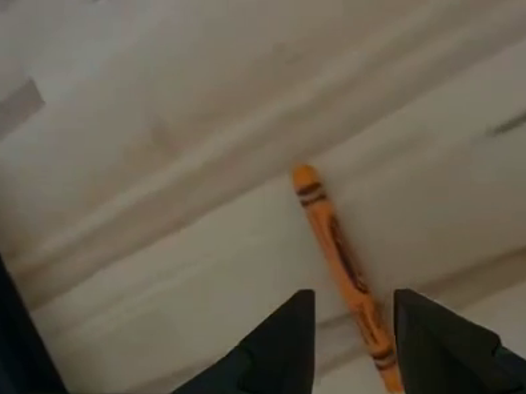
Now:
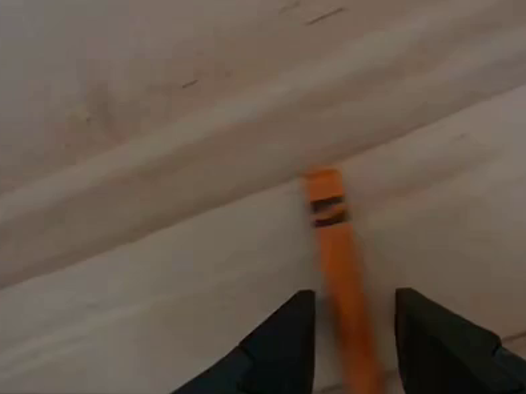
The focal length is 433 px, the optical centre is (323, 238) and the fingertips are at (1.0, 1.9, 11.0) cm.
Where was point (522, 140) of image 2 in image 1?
[451, 121]
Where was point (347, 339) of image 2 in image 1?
[341, 279]
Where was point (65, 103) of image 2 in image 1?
[137, 134]
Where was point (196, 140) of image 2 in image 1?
[220, 152]
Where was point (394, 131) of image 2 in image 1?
[353, 129]
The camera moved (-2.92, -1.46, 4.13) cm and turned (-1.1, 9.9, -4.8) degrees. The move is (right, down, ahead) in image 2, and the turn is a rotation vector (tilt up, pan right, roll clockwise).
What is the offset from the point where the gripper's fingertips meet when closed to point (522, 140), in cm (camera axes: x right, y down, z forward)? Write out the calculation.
In image 1: (451, 121)
Lens distortion: small
Without the rotation = (451, 121) rotated by (1.1, -9.9, 4.8) degrees = (383, 124)
Shift in x = 383 - 522 = -139 px
Pixels from centre = 383 - 323 = 60 px
Depth = (focal length × move right - pixels from centre × move ahead) / shift = (433 × (-2.92) - 60 × 4.13) / (-139) = (-1264.36 - 247.8) / (-139) = -1512.16 / (-139) = 10.9 cm
Right of the camera = (x - centre x) × depth / focal length = (522 - 323) × 10.9 / 433 = 5.0 cm
Down from the camera = (y - centre y) × depth / focal length = (140 - 238) × 10.9 / 433 = -2.5 cm
From the fingertips = (right, down, depth) - fingertips = (5.0, -2.5, 10.9) - (1.0, 1.9, 11.0) = (4.0, -4.4, -0.1) cm
Is that point where the fingertips would close? no
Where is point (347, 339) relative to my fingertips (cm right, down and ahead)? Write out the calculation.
In image 1: (341, 279)
Lens distortion: small
Without the rotation = (341, 279) rotated by (1.1, -9.9, 4.8) degrees = (263, 269)
Shift in x = 263 - 347 = -84 px
Pixels from centre = 263 - 323 = -60 px
Depth = (focal length × move right - pixels from centre × move ahead) / shift = (433 × (-2.92) - (-60) × 4.13) / (-84) = (-1264.36 - (-247.8)) / (-84) = -1016.56 / (-84) = 12.1 cm
Right of the camera = (x - centre x) × depth / focal length = (347 - 323) × 12.1 / 433 = 0.7 cm
Down from the camera = (y - centre y) × depth / focal length = (339 - 238) × 12.1 / 433 = 2.8 cm
From the fingertips = (right, down, depth) - fingertips = (0.7, 2.8, 12.1) - (1.0, 1.9, 11.0) = (-0.3, 0.9, 1.1) cm
Is that point where the fingertips would close? maybe
